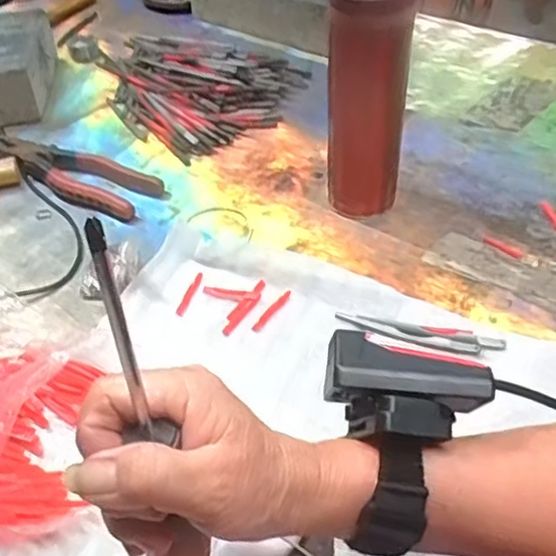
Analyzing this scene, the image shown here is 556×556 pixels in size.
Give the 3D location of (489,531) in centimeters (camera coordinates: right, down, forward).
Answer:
(8.7, 10.5, 27.7)

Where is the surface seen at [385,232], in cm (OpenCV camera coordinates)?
(9.0, -3.8, 57.1)

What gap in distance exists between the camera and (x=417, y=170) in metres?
0.63

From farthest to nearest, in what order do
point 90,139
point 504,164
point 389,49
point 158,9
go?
1. point 158,9
2. point 90,139
3. point 504,164
4. point 389,49

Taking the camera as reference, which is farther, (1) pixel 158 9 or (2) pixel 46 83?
(1) pixel 158 9

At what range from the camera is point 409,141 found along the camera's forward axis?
2.161 feet

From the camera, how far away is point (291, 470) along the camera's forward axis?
0.27 meters

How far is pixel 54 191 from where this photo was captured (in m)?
0.63

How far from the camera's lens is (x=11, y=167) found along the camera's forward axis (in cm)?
63.7

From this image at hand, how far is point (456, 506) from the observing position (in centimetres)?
27.9

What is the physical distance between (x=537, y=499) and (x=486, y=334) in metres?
0.21

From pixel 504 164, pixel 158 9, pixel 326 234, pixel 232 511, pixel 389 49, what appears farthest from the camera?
pixel 158 9

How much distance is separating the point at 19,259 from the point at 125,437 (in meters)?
0.37

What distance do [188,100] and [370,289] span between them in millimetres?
319

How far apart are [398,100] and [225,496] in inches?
14.35

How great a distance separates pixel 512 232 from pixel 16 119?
1.704 ft

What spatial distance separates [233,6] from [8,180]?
38.4cm

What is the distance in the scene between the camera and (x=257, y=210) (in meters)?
0.59

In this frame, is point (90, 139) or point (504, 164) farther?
point (90, 139)

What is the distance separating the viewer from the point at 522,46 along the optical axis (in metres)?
0.80

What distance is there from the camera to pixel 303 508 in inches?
10.58

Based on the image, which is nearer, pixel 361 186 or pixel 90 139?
pixel 361 186

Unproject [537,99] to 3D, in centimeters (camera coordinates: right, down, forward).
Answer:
(26.1, -17.9, 70.2)
